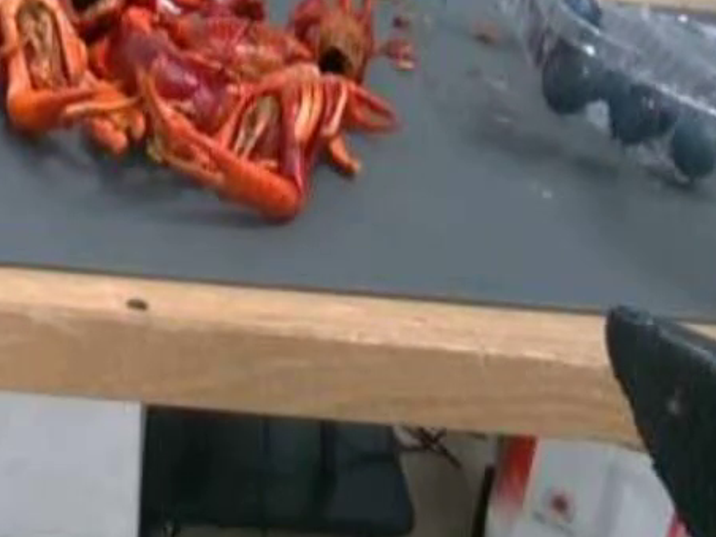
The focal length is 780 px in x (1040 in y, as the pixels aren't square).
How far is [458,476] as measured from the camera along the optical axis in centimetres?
147.8

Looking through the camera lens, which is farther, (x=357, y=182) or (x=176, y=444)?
(x=176, y=444)

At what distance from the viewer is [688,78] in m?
0.346

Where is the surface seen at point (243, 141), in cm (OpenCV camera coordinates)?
(-4.0, -3.3, 26.4)

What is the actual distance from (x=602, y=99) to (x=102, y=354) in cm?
23.0

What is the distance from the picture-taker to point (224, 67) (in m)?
0.278

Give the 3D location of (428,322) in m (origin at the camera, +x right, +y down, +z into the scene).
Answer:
(0.019, 0.012, 0.231)

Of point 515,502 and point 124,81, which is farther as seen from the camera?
point 515,502

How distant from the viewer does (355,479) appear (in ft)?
4.295

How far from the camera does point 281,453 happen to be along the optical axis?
131.0cm

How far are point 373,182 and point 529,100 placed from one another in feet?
0.462

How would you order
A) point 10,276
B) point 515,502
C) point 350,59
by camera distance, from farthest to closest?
1. point 515,502
2. point 350,59
3. point 10,276

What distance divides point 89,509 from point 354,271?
0.961 metres

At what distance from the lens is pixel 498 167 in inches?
12.95

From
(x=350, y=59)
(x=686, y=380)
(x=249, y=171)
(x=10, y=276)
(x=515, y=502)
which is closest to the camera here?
(x=686, y=380)

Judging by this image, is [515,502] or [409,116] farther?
[515,502]

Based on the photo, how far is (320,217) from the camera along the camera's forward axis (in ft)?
0.868

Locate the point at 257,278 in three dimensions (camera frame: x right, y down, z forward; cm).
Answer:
(-3.1, 0.2, 22.9)

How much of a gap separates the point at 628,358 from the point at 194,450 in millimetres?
1206

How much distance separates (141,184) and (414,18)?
0.286 metres

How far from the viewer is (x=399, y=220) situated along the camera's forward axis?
27.4 cm

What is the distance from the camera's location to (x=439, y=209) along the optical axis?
0.287 meters

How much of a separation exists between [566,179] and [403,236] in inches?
3.83
